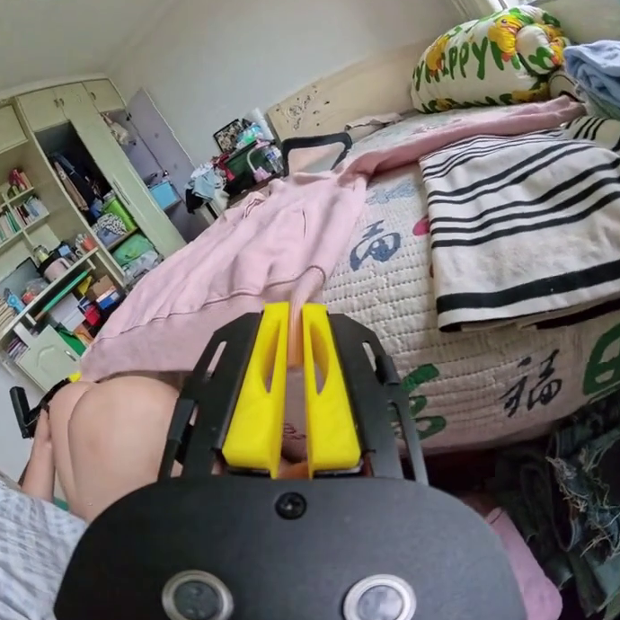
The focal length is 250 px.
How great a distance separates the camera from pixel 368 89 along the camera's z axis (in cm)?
157.5

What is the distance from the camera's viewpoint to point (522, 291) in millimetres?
139

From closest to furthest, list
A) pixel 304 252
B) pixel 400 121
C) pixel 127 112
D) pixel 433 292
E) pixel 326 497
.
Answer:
pixel 326 497
pixel 433 292
pixel 304 252
pixel 400 121
pixel 127 112

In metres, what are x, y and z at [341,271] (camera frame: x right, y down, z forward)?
(0.030, -0.036, 0.236)

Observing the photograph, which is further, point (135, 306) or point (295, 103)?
point (295, 103)

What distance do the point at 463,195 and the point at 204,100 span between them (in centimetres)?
285.3

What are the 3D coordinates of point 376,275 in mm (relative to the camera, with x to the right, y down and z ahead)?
(58, -30, 214)

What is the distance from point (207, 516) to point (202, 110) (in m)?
3.009

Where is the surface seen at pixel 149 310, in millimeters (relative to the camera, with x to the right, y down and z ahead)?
(-259, 1, 361)

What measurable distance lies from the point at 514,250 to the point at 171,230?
288.7 cm

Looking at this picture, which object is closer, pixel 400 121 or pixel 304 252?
pixel 304 252

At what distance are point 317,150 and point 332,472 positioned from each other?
1851 millimetres

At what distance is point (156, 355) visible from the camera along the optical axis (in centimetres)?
29.4

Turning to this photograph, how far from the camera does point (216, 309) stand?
26.2 centimetres

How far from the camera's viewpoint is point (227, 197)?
2.106m

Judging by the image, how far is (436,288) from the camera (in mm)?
177

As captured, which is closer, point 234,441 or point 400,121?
point 234,441

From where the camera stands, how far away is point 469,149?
25.1cm

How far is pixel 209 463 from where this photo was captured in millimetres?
55

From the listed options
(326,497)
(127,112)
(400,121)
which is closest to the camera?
(326,497)

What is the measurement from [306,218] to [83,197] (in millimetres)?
2508

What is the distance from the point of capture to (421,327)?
0.181 m

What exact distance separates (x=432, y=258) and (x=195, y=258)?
0.463 metres
